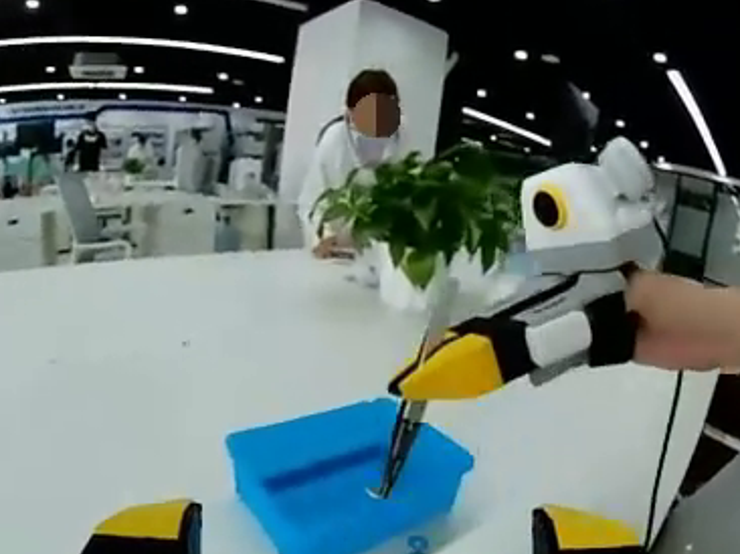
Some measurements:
Q1. How long would a straight line from pixel (182, 128) to pixel (419, 253) be?
A. 2861mm
B. 4992mm
A1. B. 4992mm

Q2. Pixel (419, 253) is how far from the camera?
A. 1509mm
B. 771mm
A2. B. 771mm

Q3. Distance of pixel (257, 488) from the lens?
A. 153mm
B. 257mm
A3. B. 257mm

Q4. Can you estimate how far pixel (257, 488) is from pixel (538, 484)?
A. 423mm
B. 272mm
C. 174mm
A4. B. 272mm

Q5. Which sits in front relative to the camera, pixel (197, 124) or pixel (629, 514)?
A. pixel (197, 124)
B. pixel (629, 514)
A5. B. pixel (629, 514)

Q6. Which of these is closer to the viewer: pixel (443, 486) or pixel (182, 128)?
A. pixel (443, 486)
B. pixel (182, 128)
A6. A. pixel (443, 486)

Q7. Camera distance of pixel (538, 484)?
A. 360mm
B. 215mm
C. 129mm
A7. A. 360mm

